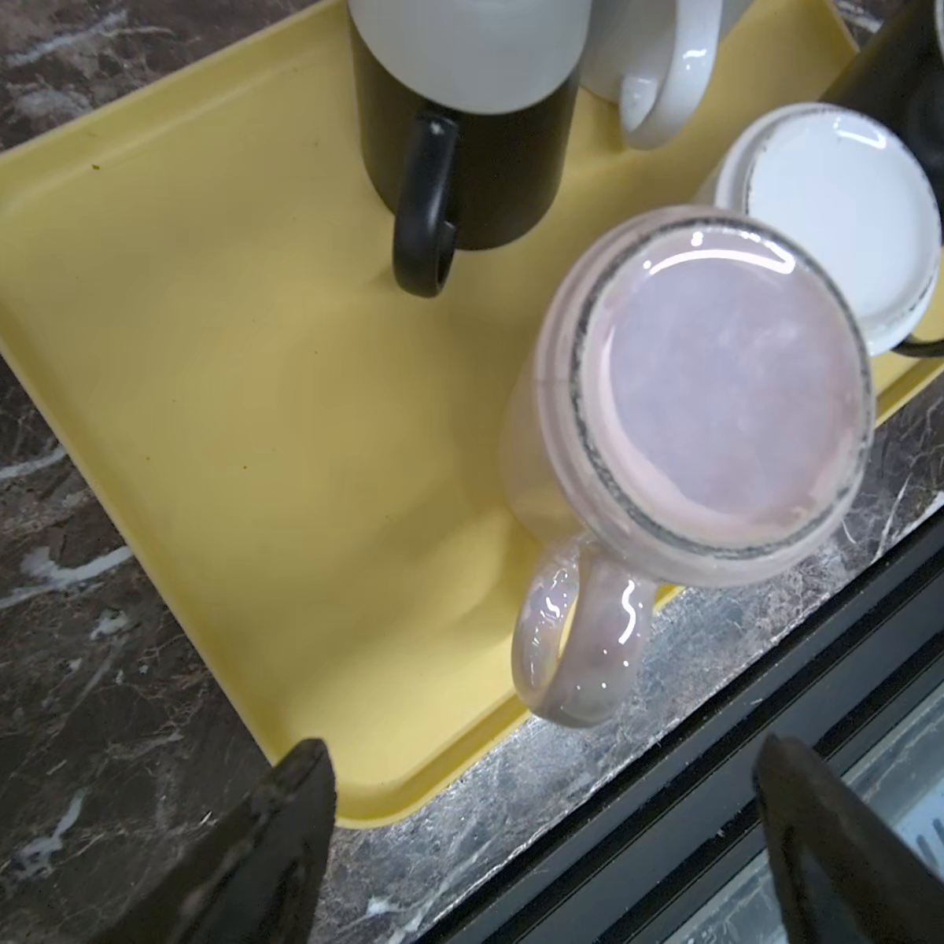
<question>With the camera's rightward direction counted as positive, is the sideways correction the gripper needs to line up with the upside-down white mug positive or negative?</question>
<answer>positive</answer>
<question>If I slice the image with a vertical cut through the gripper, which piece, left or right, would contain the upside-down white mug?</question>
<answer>right</answer>
